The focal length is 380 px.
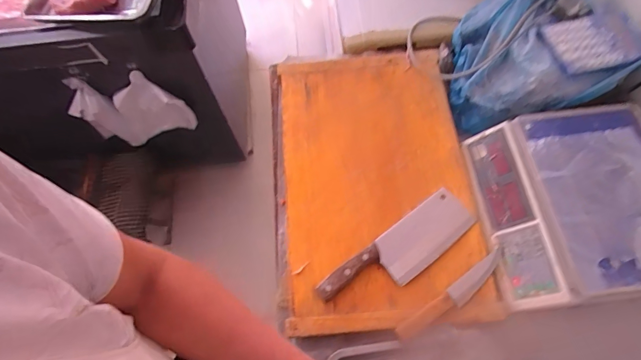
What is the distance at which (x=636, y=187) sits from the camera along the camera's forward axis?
62.8 cm

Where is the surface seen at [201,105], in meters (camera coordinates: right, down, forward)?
(-0.411, -0.257, 1.320)

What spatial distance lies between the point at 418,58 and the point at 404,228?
435 mm

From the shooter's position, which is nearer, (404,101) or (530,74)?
(530,74)

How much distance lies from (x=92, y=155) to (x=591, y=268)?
5.148ft

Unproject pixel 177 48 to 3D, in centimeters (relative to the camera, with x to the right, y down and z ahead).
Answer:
(-39.0, -36.0, 104.6)

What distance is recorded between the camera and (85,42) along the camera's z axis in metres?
0.99

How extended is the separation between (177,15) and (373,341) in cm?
93.0

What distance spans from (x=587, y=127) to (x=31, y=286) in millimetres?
821

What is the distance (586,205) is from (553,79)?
0.24m

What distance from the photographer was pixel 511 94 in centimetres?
74.4

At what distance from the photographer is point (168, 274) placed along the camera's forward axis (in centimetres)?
39.9

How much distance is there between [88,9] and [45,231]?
2.961ft

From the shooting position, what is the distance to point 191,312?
404mm

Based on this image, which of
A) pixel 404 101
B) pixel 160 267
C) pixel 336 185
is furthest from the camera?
pixel 404 101

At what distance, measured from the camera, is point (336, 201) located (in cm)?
73.4

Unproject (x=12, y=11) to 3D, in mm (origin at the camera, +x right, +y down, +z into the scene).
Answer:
(-1103, -605, 1371)

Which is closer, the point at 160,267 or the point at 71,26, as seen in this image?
the point at 160,267

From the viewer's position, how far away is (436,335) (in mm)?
635

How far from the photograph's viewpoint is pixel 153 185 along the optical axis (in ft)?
5.61

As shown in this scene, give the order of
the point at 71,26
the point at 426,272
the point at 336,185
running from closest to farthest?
the point at 426,272, the point at 336,185, the point at 71,26

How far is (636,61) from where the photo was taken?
68.2 centimetres

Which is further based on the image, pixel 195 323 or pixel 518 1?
pixel 518 1
